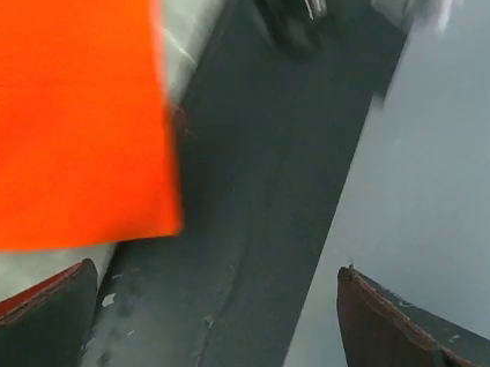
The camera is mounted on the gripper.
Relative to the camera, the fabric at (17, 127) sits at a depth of 22.5 cm.
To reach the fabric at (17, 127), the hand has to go left.
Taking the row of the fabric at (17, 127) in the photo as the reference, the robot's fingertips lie below it.
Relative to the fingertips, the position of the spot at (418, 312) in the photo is lower.
